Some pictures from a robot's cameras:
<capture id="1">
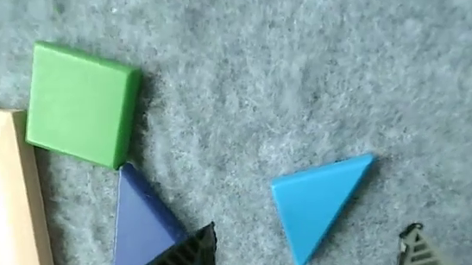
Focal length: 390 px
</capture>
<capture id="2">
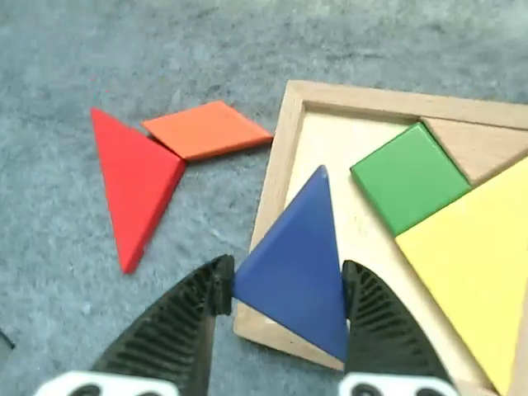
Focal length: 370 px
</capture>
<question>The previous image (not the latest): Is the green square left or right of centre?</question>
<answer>left</answer>
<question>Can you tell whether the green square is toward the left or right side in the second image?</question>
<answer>right</answer>
